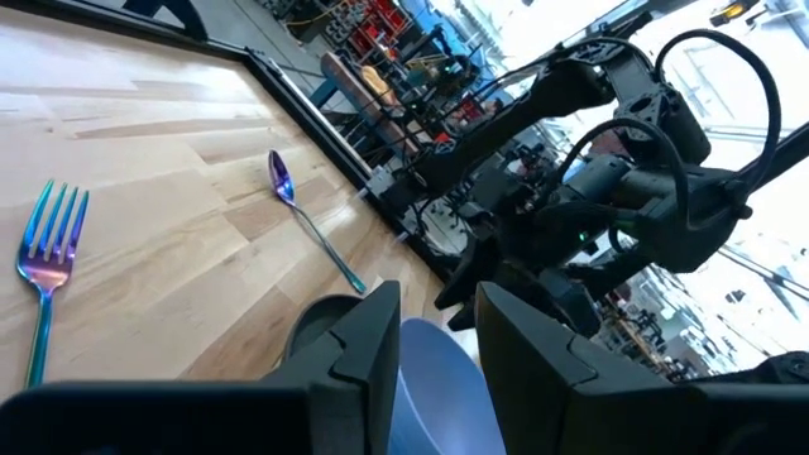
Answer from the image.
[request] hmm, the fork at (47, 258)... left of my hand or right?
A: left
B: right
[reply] A
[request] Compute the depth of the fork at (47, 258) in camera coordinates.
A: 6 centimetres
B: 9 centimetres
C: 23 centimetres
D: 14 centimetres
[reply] C
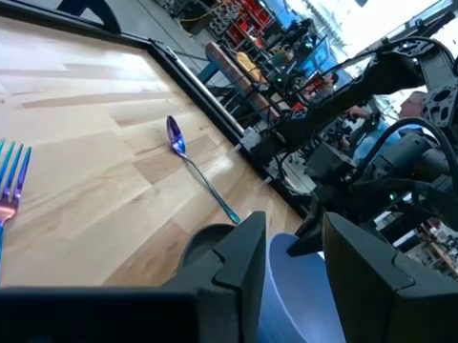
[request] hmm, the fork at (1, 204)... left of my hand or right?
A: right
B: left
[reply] B
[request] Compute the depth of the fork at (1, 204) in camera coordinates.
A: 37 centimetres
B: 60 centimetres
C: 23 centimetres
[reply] C
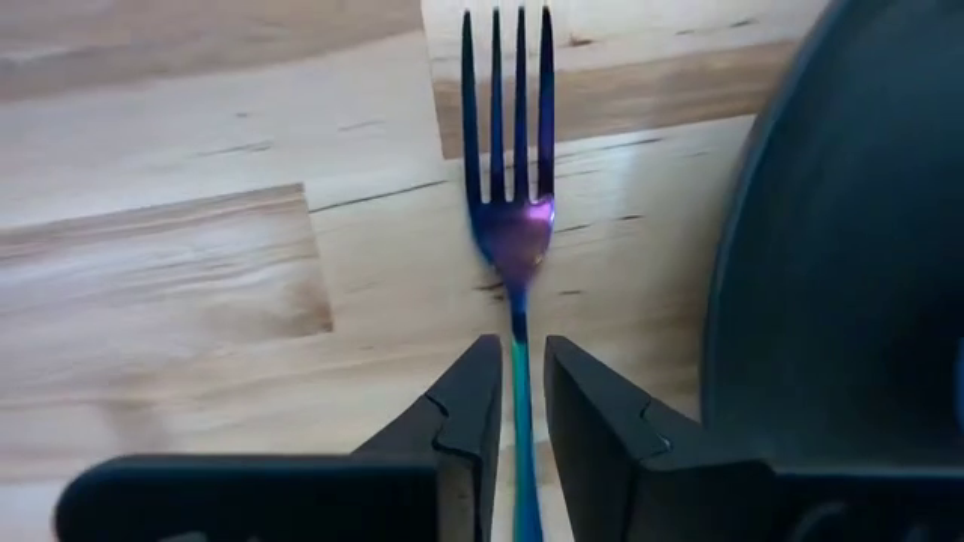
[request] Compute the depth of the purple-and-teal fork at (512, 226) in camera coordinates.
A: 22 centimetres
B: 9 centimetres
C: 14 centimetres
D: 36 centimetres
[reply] C
